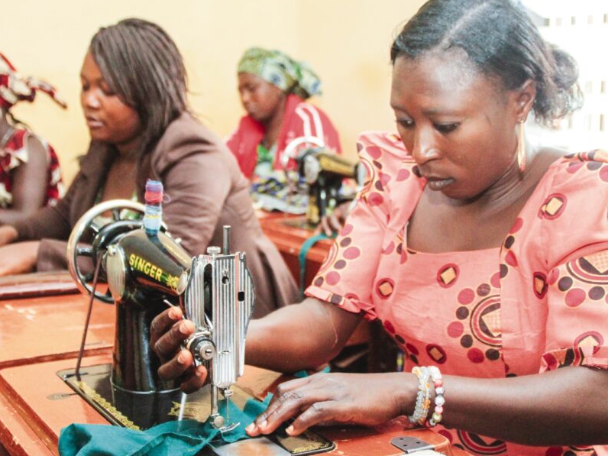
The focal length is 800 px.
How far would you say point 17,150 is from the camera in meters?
3.61

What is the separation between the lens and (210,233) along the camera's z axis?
2434 mm

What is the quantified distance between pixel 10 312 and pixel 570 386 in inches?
52.6

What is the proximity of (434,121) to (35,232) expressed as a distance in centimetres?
193

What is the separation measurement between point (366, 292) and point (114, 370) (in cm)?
54

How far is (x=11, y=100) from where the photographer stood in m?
3.74

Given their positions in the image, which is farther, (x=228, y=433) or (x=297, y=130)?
(x=297, y=130)

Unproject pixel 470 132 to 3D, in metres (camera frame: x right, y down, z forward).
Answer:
(0.29, -0.17, 1.43)

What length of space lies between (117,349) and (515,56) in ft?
2.97

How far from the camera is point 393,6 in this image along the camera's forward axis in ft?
15.3

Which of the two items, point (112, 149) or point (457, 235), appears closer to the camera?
point (457, 235)

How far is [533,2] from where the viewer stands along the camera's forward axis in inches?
145

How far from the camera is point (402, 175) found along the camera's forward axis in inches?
68.8

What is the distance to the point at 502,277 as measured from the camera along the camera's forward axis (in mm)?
1485

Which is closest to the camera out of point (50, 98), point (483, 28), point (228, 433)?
point (228, 433)

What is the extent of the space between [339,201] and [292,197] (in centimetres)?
63

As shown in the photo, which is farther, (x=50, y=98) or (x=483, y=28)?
(x=50, y=98)

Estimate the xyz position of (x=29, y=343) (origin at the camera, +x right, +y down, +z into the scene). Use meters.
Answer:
(-0.59, 0.25, 1.71)

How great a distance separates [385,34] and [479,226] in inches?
133

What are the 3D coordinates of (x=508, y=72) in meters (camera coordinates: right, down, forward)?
(0.37, -0.28, 1.45)

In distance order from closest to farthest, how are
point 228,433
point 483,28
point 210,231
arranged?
point 228,433, point 483,28, point 210,231

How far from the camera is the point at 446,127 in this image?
56.1 inches

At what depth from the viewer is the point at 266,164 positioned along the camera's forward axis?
16.8 ft
